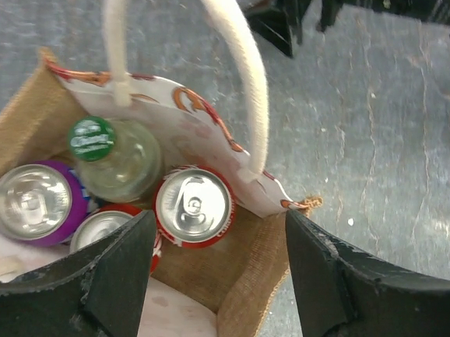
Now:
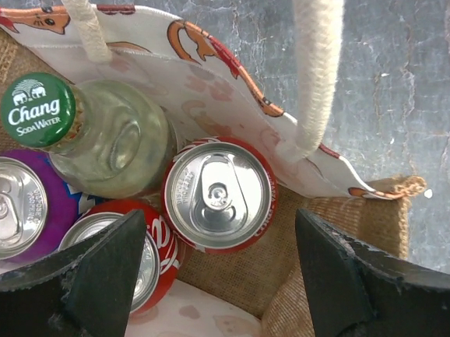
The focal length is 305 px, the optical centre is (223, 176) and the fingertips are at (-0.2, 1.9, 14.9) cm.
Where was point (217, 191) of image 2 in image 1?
[193, 202]
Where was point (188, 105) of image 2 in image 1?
[177, 138]
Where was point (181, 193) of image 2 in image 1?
[168, 202]
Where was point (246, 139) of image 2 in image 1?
[217, 168]
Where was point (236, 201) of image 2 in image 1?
[206, 211]
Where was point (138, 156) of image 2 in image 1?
[142, 174]
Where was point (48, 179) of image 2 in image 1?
[73, 184]
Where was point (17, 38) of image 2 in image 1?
[67, 86]
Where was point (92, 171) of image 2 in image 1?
[111, 181]
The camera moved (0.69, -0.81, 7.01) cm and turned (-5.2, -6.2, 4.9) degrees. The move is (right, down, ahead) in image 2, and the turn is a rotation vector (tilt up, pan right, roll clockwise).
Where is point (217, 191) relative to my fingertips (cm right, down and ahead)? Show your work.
Match in image 1: (193, 202)
Lens distortion: small
Corrected for the turn = (193, 202) rotated by (5.2, 6.2, -4.9) degrees = (227, 175)
Shift in y = 175 − 191 = -16 px
Pixels from centre = 175 − 176 = -1 px
Depth = (focal length × move down − pixels from centre × move ahead) ÷ shift = (305 × (-0.81) − (-1) × 7.01) ÷ (-16) = (-247.05 − (-7.01)) ÷ (-16) = -240.04 ÷ (-16) = 15.0 cm
Right of the camera = (x − centre x) × depth ÷ focal length = (217 − 223) × 15.0 ÷ 305 = -0.3 cm
Down from the camera = (y − centre y) × depth ÷ focal length = (191 − 176) × 15.0 ÷ 305 = 0.7 cm
From the fingertips = (right, down, depth) − fingertips = (-0.3, 0.7, 15.0) − (-0.2, 1.9, 14.9) = (-0.1, -1.2, 0.1) cm
Between the fingers? maybe
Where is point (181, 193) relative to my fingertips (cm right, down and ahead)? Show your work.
Match in image 1: (168, 202)
Lens distortion: small
Corrected for the turn = (168, 202) rotated by (5.2, 6.2, -4.9) degrees = (203, 177)
Shift in x = 203 − 181 = 22 px
Pixels from centre = 203 − 223 = -20 px
Depth = (focal length × move right − pixels from centre × move ahead) ÷ shift = (305 × 0.69 − (-20) × 7.01) ÷ 22 = (210.45 − (-140.2)) ÷ 22 = 350.65 ÷ 22 = 15.9 cm
Right of the camera = (x − centre x) × depth ÷ focal length = (181 − 223) × 15.9 ÷ 305 = -2.2 cm
Down from the camera = (y − centre y) × depth ÷ focal length = (193 − 176) × 15.9 ÷ 305 = 0.9 cm
From the fingertips = (right, down, depth) − fingertips = (-2.2, 0.9, 15.9) − (-0.2, 1.9, 14.9) = (-2.0, -1.0, 1.0) cm
Between the fingers? maybe
